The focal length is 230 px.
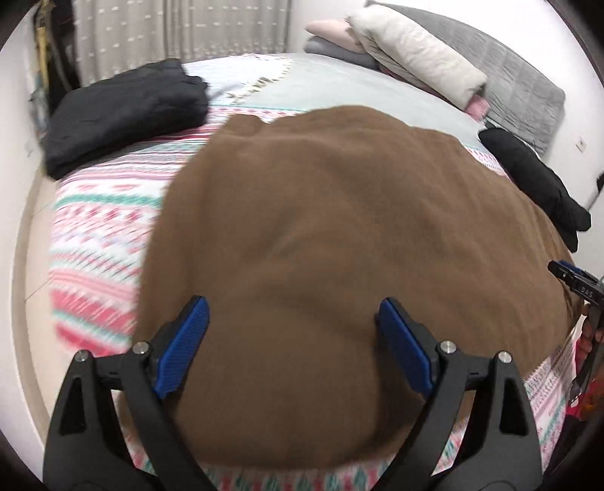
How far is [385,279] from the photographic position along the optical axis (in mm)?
129

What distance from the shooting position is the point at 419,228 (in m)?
0.15

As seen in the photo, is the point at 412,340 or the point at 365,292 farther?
the point at 365,292

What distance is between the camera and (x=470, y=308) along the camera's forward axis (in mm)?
120

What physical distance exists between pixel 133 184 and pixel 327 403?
0.28 meters

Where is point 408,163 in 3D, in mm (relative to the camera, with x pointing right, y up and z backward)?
(102, 72, -184)

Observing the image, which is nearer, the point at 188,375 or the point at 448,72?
the point at 188,375

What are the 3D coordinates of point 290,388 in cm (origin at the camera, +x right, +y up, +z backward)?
(-0.2, -6.6, -9.1)

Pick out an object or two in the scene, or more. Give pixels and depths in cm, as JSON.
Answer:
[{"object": "folded black garment", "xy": [125, 110], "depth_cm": 22.4}, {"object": "large brown garment", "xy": [340, 246], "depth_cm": 13.6}]

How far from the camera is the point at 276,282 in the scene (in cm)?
12.0

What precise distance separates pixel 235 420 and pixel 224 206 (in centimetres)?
12.3

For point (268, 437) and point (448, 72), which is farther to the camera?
point (448, 72)

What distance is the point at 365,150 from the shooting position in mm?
182

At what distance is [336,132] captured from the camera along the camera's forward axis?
205 mm

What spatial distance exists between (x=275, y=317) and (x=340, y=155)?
0.13 metres

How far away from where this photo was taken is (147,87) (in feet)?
0.84

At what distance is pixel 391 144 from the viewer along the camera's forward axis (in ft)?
0.64
